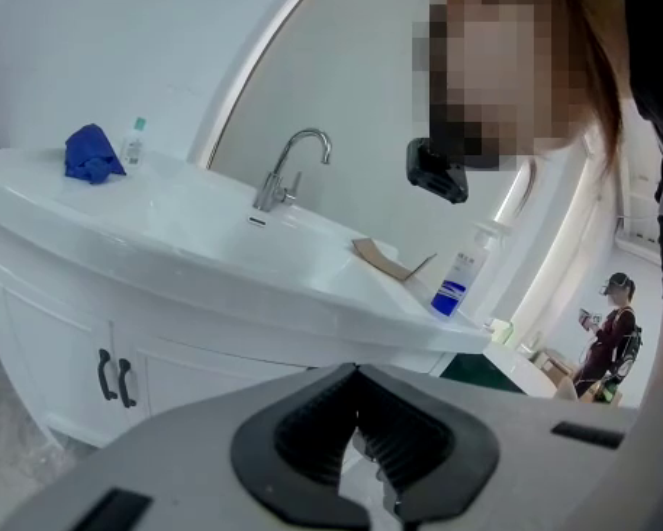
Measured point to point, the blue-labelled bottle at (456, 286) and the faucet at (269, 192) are 53.0cm apart.
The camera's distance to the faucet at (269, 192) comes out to 58.3cm.
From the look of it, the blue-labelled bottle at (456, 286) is 42.5cm from the camera.
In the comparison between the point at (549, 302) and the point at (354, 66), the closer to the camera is the point at (354, 66).
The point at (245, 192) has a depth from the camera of 60.6cm.
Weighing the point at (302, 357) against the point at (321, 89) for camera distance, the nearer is the point at (302, 357).
